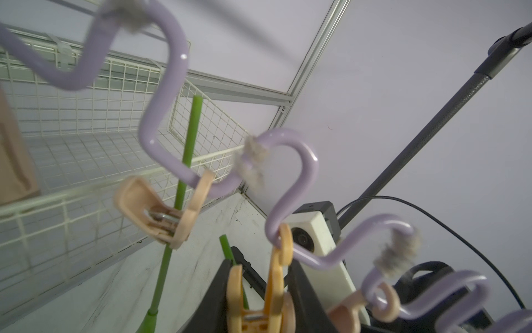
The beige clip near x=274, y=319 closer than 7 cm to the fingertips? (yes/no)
yes
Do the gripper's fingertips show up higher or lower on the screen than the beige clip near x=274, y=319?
higher
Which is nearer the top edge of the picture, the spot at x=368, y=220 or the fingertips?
the spot at x=368, y=220
